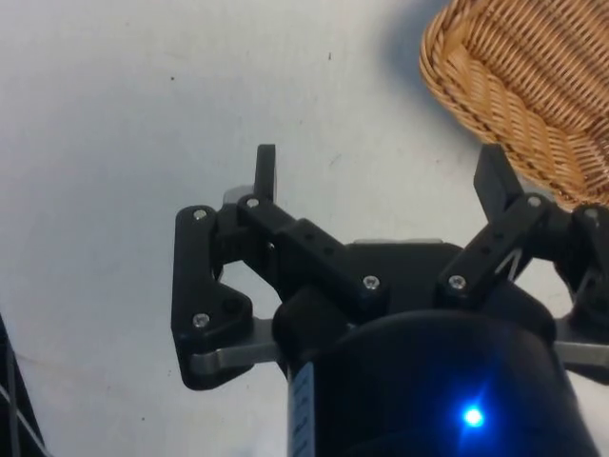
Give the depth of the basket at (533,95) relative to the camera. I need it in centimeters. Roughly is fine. approx. 42 cm
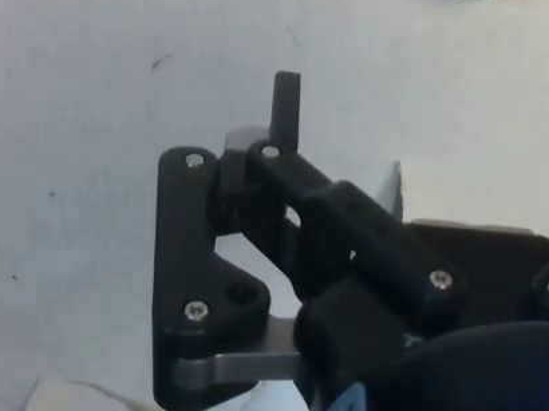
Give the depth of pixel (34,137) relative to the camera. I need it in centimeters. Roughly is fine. approx. 52 cm
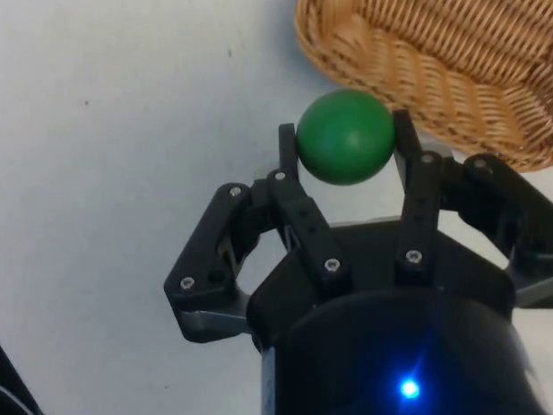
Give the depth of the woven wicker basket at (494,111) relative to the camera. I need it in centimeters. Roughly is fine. approx. 36 cm
